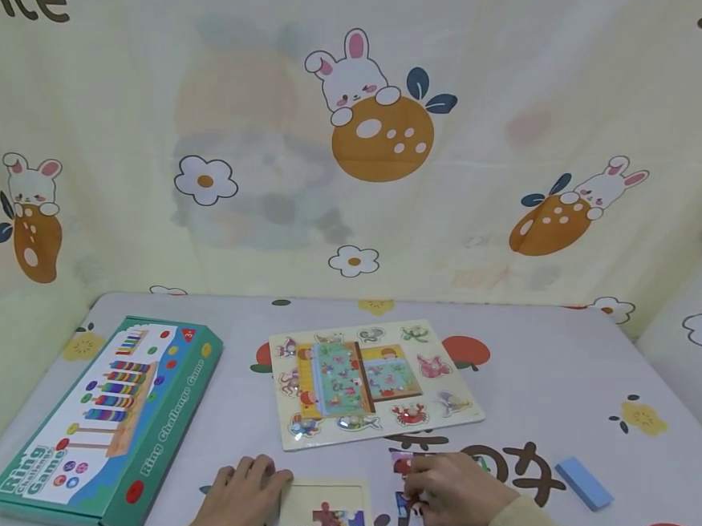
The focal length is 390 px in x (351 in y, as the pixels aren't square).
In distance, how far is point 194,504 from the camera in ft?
1.49

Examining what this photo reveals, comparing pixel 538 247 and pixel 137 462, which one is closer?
pixel 137 462

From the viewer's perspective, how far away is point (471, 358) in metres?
0.70

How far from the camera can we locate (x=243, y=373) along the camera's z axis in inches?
24.24

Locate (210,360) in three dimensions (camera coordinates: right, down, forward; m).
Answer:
(-0.223, 0.172, 0.607)

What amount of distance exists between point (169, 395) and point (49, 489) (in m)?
0.16

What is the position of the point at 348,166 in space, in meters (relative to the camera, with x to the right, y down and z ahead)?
(-0.004, -0.152, 0.564)

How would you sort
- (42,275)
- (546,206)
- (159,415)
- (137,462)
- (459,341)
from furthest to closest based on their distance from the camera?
(459,341)
(546,206)
(42,275)
(159,415)
(137,462)

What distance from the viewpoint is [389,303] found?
79.5cm

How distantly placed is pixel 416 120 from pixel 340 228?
21.9 centimetres

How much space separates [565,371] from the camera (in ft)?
2.31

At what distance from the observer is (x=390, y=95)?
490mm

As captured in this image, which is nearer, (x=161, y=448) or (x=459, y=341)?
(x=161, y=448)

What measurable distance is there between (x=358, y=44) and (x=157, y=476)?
616mm

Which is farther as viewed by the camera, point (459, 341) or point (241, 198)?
point (459, 341)

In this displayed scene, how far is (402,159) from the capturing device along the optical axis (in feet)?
1.83

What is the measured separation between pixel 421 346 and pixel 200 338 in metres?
0.38

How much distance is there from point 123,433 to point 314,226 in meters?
0.42

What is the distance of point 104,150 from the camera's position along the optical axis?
524 millimetres

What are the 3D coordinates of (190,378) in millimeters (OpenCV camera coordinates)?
(-237, 189, 561)

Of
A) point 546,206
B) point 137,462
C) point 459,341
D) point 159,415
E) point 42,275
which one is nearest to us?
point 137,462

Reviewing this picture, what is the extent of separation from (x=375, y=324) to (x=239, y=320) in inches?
9.95

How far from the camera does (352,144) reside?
1.756 feet
